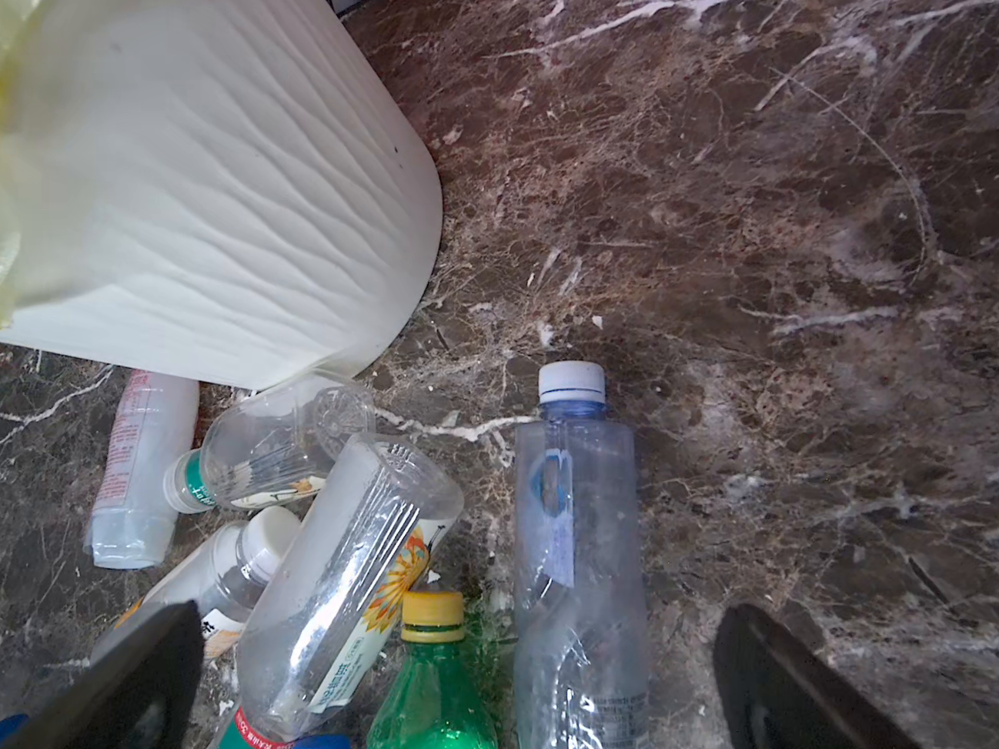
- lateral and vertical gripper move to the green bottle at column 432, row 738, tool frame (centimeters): left 1.0, then down 15.8
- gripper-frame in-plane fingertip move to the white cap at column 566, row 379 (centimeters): right 5.2, then down 4.1
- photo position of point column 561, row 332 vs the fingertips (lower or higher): higher
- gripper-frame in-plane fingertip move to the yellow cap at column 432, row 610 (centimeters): left 1.1, then down 13.1
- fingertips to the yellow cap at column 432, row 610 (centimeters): 16.7
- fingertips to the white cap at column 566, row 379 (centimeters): 16.4
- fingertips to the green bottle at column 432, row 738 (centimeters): 17.2
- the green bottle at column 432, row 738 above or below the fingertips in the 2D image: below
